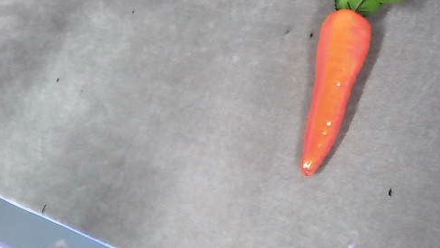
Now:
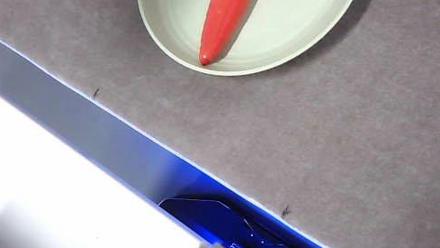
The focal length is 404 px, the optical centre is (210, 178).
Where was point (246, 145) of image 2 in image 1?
[175, 231]
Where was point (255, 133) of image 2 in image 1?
[181, 220]
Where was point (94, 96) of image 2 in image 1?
[43, 211]
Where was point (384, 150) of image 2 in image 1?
[289, 215]
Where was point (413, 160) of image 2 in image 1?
[314, 220]
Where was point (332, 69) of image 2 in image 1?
[235, 154]
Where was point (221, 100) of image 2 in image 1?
[150, 195]
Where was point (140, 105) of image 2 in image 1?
[82, 212]
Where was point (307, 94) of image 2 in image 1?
[218, 178]
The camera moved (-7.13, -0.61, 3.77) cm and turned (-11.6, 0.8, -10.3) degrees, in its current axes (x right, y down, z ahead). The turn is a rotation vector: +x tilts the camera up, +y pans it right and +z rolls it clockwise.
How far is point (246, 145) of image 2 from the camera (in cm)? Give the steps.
Same point in image 1: (175, 231)
Lens distortion: small
With the camera's turn undone = (175, 231) rotated by (11.6, -0.8, 10.3) degrees = (168, 142)
Shift in x = 168 − 246 = -78 px
Pixels from centre = 168 − 210 = -42 px
Depth = (focal length × move right − pixels from centre × move ahead) / shift = (404 × (-7.13) − (-42) × 3.77) / (-78) = (-2880.52 − (-158.34)) / (-78) = -2722.18 / (-78) = 34.9 cm
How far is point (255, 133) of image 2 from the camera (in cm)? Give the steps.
Same point in image 1: (181, 220)
Lens distortion: small
With the camera's turn undone = (181, 220) rotated by (11.6, -0.8, 10.3) degrees = (176, 132)
Shift in x = 176 − 255 = -79 px
Pixels from centre = 176 − 210 = -34 px
Depth = (focal length × move right − pixels from centre × move ahead) / shift = (404 × (-7.13) − (-34) × 3.77) / (-79) = (-2880.52 − (-128.18)) / (-79) = -2752.34 / (-79) = 34.8 cm
